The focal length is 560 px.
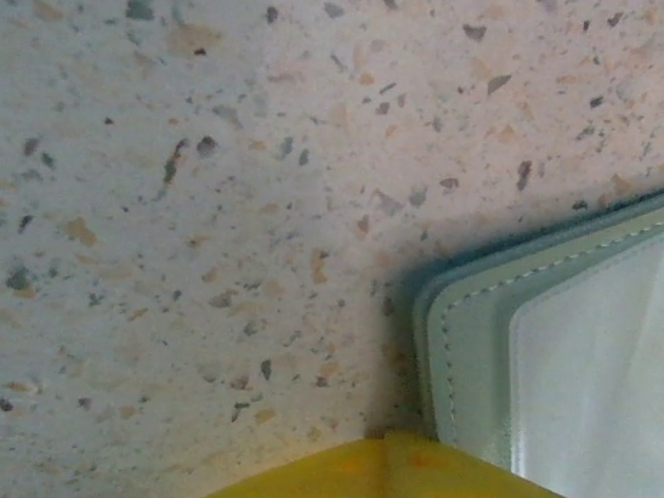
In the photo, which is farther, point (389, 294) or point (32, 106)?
point (389, 294)

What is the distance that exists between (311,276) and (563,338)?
0.135 feet

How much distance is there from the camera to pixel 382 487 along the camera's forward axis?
69 millimetres

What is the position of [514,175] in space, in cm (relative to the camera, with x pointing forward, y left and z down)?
(7.9, -2.6, -1.1)

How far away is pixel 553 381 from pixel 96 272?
6.8cm

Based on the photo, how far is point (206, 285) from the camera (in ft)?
0.233

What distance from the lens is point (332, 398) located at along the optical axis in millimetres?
83

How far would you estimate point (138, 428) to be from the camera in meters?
0.075

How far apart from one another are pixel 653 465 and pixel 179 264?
97 mm

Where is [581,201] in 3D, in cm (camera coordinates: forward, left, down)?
(8.5, -3.9, -0.8)

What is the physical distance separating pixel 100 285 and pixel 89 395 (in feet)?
0.050

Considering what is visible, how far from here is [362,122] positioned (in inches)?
2.74

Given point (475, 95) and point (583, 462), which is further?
point (583, 462)

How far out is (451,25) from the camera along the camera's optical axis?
0.224 feet

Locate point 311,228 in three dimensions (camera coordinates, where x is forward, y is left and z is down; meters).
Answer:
(0.073, 0.003, -0.003)

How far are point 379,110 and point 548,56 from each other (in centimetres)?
2.6

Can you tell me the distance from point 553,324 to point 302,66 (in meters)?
0.052

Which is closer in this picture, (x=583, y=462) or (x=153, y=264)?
(x=153, y=264)

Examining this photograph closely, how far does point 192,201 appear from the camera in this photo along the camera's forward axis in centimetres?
6.7

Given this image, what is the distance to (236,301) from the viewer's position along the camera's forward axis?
7.3cm

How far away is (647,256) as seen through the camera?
0.086 meters
